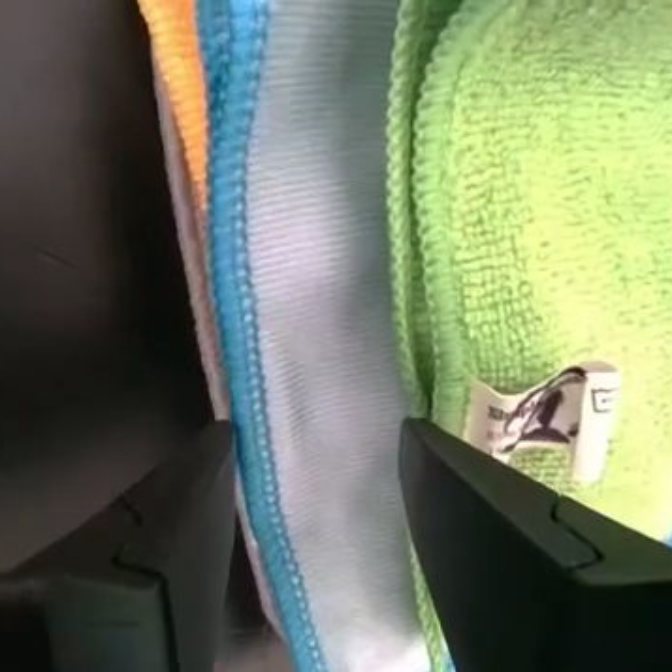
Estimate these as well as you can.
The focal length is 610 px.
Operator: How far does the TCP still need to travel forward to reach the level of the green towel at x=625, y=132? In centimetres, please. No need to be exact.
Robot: 4cm forward.
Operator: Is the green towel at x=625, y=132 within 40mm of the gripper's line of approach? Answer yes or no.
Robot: no
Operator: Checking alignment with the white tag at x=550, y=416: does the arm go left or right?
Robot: right
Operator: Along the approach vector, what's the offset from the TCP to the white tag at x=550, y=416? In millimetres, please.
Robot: About 12mm.
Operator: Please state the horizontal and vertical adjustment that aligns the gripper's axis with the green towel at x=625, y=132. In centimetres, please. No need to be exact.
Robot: 7cm right, 5cm up.
